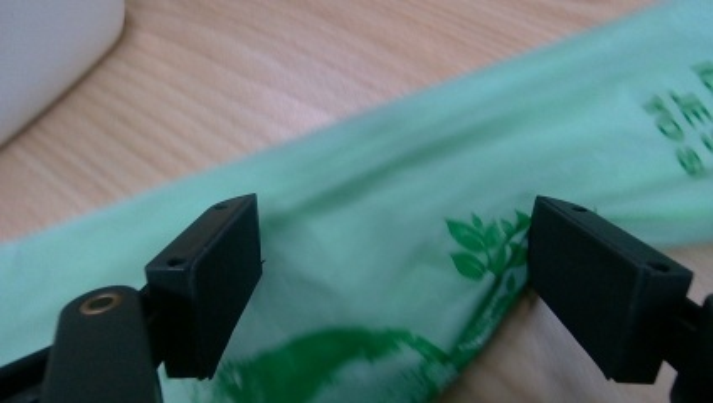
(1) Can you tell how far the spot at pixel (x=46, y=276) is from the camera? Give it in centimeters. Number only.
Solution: 10.7
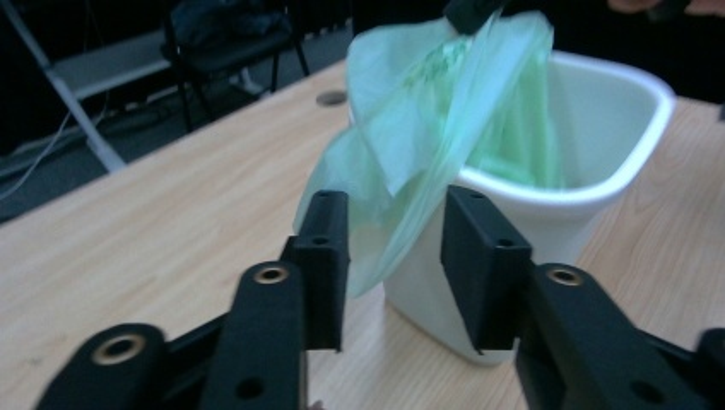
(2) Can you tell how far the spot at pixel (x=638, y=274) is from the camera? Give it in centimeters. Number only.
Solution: 27.7
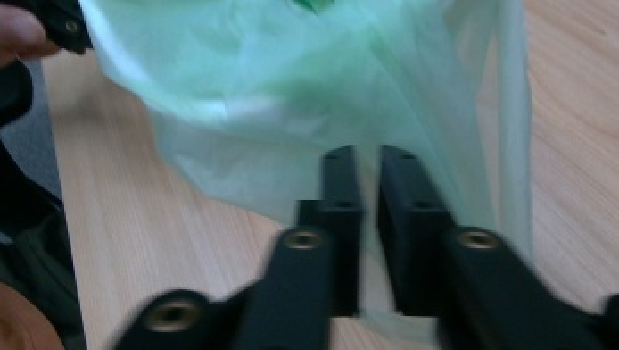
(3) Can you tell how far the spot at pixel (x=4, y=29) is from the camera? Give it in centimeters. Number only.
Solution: 20.4
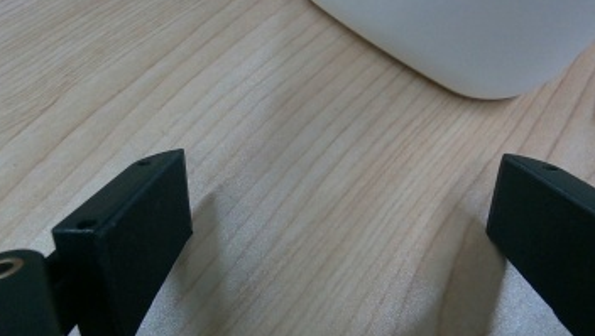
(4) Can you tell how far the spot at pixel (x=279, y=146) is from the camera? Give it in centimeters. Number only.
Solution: 11.1
